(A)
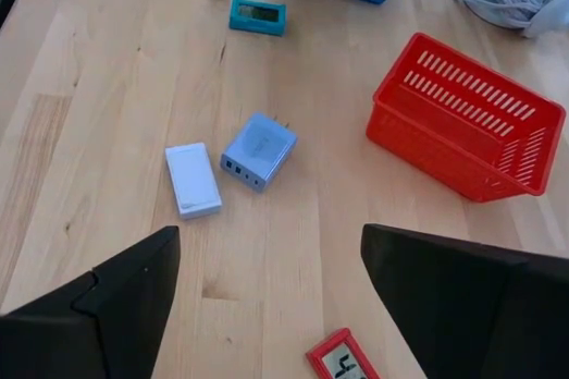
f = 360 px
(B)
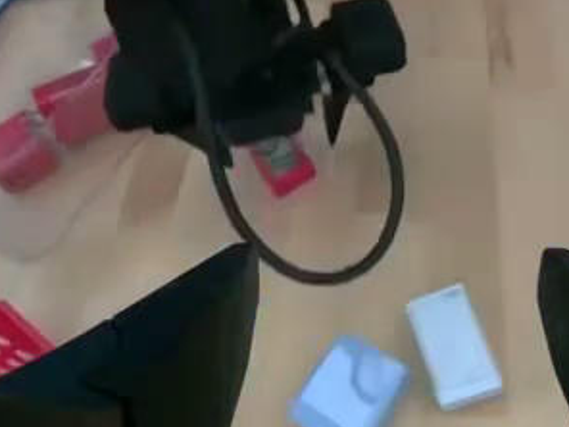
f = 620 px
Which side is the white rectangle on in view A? Left
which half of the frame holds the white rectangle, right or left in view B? Right
